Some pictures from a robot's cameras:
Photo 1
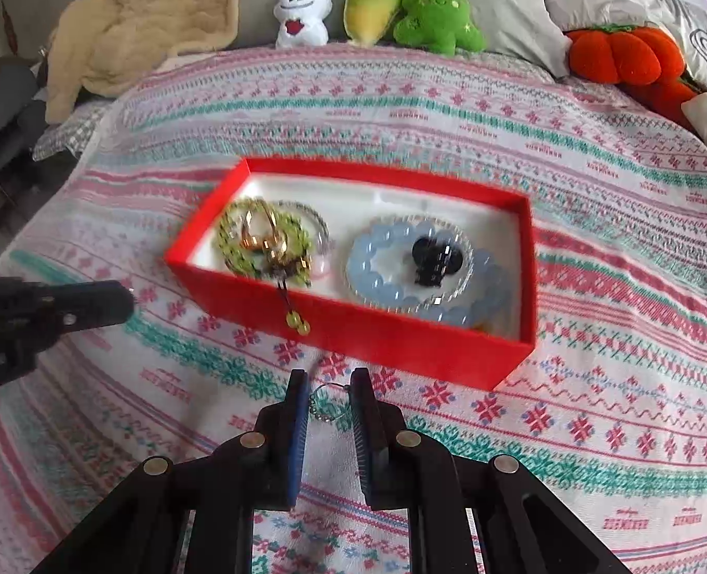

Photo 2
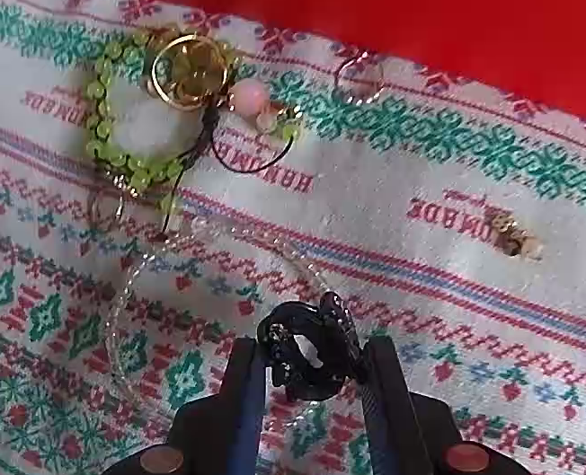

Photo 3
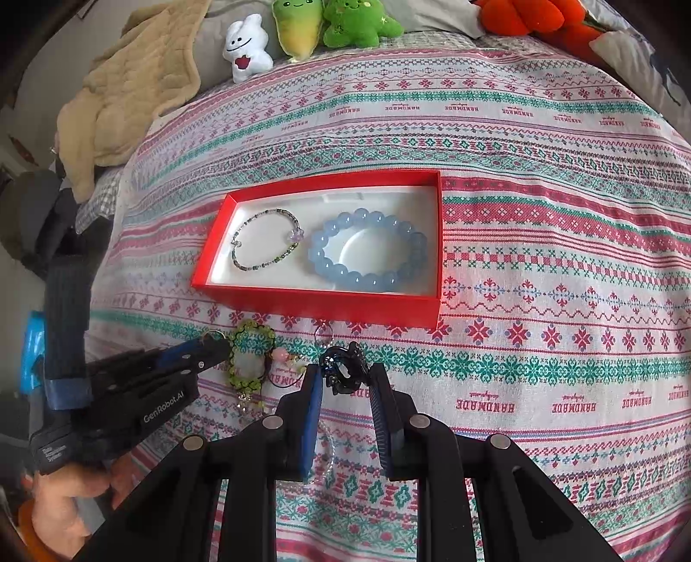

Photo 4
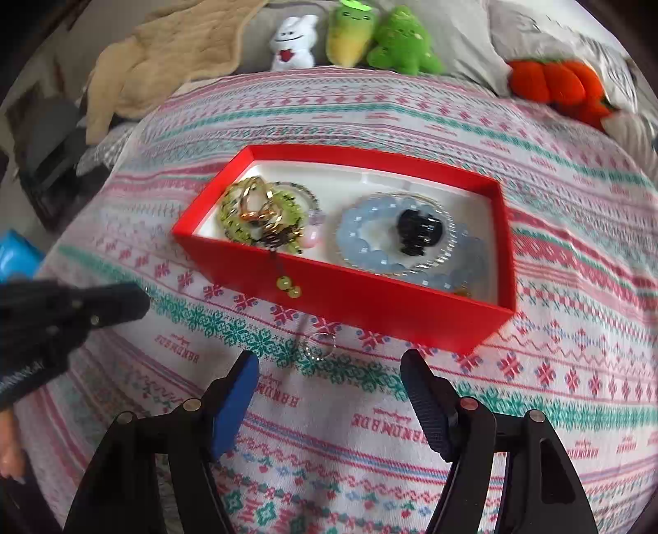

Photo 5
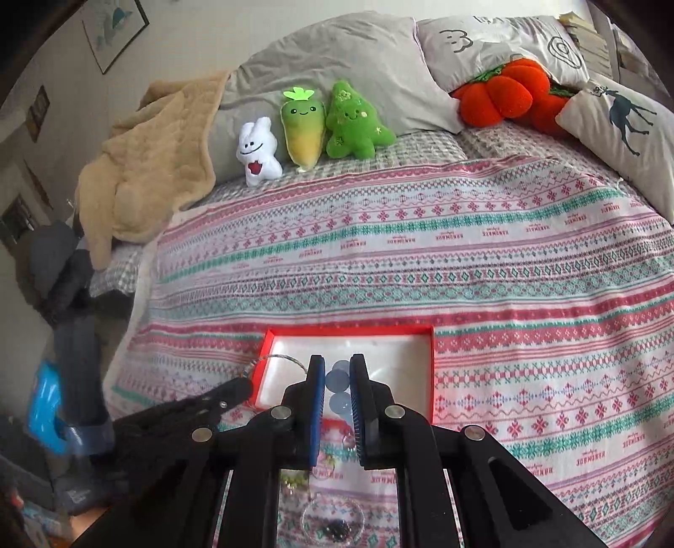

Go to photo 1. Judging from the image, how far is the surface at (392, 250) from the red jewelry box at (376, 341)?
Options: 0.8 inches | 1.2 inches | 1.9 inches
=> 1.9 inches
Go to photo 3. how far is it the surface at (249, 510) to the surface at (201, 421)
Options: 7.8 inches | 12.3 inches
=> 7.8 inches
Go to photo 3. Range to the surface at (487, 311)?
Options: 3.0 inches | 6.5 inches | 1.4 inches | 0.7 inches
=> 6.5 inches
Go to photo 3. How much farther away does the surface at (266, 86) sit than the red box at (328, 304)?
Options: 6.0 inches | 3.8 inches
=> 6.0 inches
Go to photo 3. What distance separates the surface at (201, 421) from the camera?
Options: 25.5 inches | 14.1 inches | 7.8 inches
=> 7.8 inches
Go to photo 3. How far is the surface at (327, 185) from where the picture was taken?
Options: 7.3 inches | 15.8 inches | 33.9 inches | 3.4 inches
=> 7.3 inches
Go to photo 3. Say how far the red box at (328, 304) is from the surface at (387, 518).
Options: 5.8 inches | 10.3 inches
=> 5.8 inches
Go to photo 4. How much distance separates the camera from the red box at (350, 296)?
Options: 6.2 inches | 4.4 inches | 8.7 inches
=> 4.4 inches
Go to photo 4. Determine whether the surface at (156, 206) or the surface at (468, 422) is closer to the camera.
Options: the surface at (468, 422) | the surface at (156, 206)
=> the surface at (468, 422)
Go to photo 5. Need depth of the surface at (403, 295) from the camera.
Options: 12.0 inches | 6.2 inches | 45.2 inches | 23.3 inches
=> 12.0 inches
